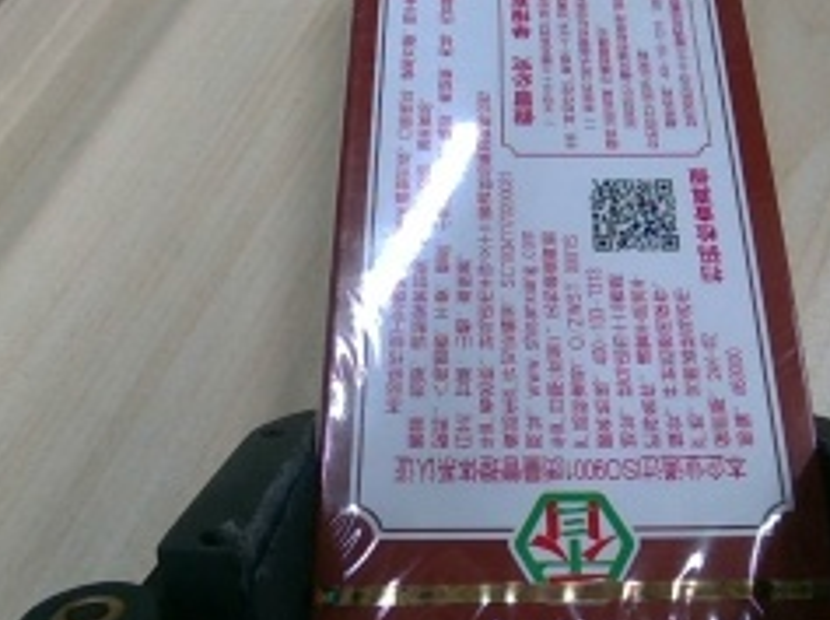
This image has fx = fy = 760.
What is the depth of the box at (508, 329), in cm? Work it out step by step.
Actual span ~ 5.2 cm
Opposite edges: (327, 329), (796, 329)
Apparent span = 796 - 327 = 469 px
Distance from the camera = focal length * actual span / apparent span = 760 * 5.2 / 469 = 8.4 cm
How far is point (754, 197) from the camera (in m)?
0.09
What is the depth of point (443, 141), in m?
0.09
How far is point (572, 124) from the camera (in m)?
0.09
